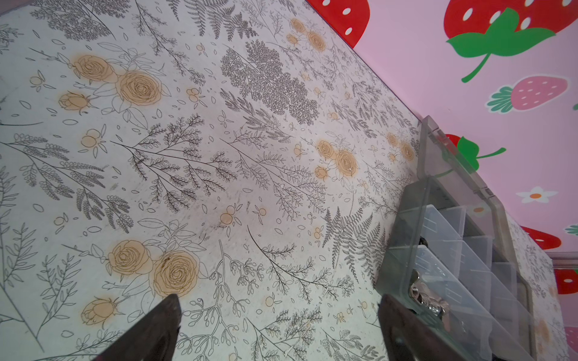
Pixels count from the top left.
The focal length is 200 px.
**How much approach distance remains between the fingertips and the box seen at (453, 250)? Measure in mm. Digits only.**
163

**hmm, the box seen at (453, 250)... left of my hand or right?**
right

